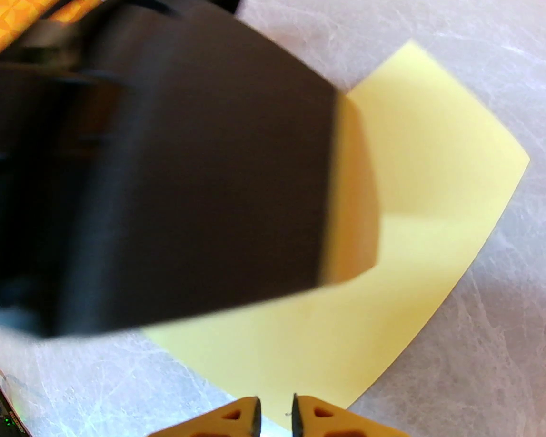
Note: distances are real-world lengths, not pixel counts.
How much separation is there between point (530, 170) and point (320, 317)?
15.0 centimetres

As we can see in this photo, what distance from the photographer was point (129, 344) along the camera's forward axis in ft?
0.617

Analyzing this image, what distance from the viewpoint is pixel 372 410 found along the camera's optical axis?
127 millimetres

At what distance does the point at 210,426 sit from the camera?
0.064 metres

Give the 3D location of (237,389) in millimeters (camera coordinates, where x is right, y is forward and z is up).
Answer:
(-19, 153, -91)

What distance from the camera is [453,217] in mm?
146

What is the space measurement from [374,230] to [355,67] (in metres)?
0.122

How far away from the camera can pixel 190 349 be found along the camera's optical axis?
0.172 meters

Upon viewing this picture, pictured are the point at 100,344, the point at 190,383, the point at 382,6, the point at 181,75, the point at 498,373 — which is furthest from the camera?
the point at 382,6

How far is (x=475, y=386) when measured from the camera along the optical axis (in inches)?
4.41

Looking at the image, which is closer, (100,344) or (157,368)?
(157,368)

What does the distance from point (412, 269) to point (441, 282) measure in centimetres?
1.7

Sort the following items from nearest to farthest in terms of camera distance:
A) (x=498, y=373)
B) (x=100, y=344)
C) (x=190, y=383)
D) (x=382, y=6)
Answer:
(x=498, y=373) → (x=190, y=383) → (x=100, y=344) → (x=382, y=6)

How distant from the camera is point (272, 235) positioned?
1.82 inches

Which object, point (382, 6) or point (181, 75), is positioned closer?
point (181, 75)

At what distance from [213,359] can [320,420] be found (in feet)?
0.361

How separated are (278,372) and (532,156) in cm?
19.3

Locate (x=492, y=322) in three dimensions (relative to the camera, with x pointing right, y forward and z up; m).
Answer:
(0.108, 0.120, -0.049)

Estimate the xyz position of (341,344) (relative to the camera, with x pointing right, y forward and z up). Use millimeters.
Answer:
(34, 145, -61)

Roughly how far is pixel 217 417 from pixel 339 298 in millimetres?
98

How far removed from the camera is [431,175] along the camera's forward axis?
0.158m

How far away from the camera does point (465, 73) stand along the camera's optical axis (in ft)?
0.561

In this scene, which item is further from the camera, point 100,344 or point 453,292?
point 100,344
